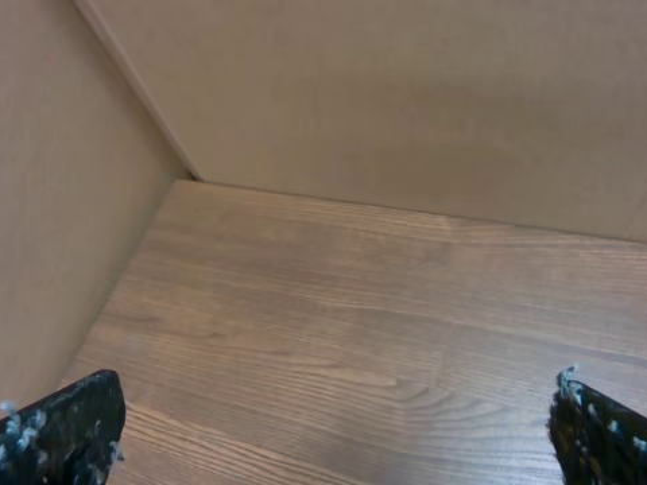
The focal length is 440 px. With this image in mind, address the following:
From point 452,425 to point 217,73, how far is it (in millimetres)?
521

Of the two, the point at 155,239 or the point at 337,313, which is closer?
the point at 337,313

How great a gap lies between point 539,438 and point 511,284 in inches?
7.58

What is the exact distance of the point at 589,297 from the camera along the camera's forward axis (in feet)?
1.799

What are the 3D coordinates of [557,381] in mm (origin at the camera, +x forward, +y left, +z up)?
(503, -277, -165)

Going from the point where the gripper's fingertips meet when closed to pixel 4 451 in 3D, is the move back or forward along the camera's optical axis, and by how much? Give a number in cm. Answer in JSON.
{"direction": "back", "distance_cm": 3.0}

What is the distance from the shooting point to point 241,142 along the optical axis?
2.209 ft

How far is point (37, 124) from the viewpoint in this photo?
580 mm

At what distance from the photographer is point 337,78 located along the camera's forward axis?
50.8cm

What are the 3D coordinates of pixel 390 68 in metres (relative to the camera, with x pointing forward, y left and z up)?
(0.471, -0.073, 0.189)

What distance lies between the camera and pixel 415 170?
0.597 metres

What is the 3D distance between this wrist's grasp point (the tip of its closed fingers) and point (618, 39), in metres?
0.428

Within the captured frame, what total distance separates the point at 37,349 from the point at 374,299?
48.0cm

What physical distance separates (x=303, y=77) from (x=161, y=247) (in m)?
0.394

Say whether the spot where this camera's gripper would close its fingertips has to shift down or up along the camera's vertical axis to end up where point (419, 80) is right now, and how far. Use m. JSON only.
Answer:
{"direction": "up", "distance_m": 0.211}

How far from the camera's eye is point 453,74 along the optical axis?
1.479 feet

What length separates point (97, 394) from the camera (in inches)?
3.45

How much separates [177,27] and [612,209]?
1.909 ft

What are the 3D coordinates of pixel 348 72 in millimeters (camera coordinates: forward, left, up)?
(495, -29, 193)

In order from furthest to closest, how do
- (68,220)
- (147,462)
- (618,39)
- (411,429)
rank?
(68,220)
(147,462)
(411,429)
(618,39)

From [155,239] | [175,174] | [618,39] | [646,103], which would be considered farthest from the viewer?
[175,174]

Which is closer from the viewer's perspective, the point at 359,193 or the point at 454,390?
the point at 454,390

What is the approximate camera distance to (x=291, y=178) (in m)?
0.710

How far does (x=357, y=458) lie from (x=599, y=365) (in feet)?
1.011

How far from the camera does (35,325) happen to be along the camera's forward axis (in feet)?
2.048

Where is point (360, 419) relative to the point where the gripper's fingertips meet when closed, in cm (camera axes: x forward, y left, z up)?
(44.0, -4.2, -18.4)

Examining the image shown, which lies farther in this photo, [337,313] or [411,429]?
[337,313]
